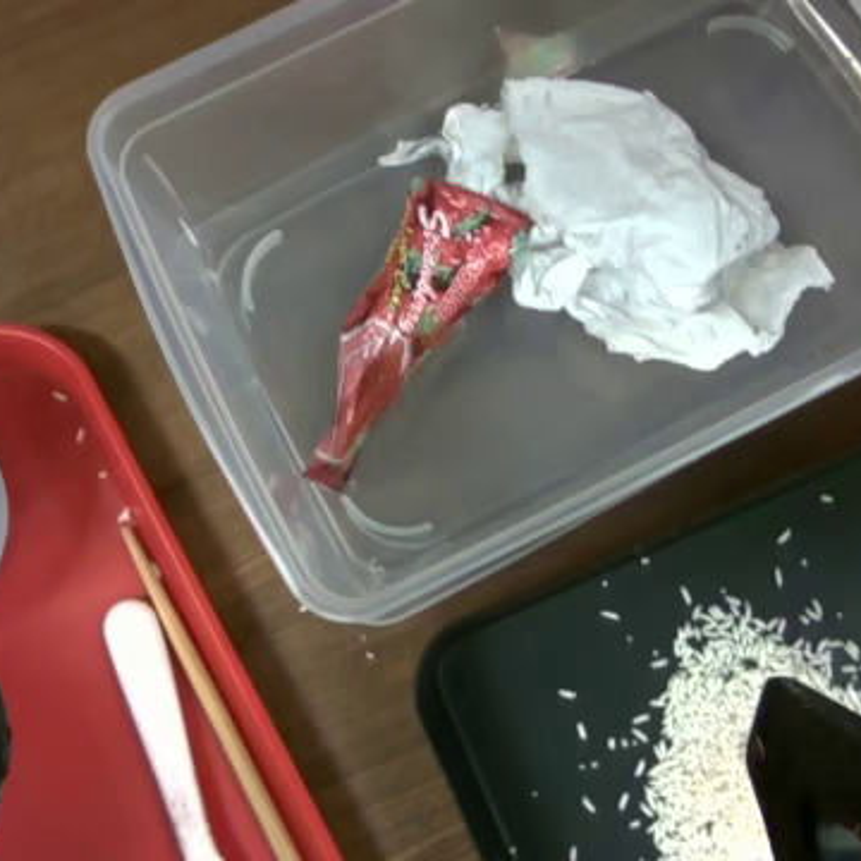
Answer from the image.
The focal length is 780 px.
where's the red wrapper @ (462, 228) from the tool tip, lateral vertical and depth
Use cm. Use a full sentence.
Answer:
The fingertips will meet the red wrapper after a gripper-frame move of 3.3 cm to the right, 1.4 cm up and 25.0 cm forward.
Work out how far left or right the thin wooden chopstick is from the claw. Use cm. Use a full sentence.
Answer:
The TCP must translate sideways to align with the thin wooden chopstick, by 7.0 cm to the left.
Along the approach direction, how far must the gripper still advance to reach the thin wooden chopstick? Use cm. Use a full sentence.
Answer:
Along where the gripper points, the separation between its tips and the thin wooden chopstick is 16.3 cm.
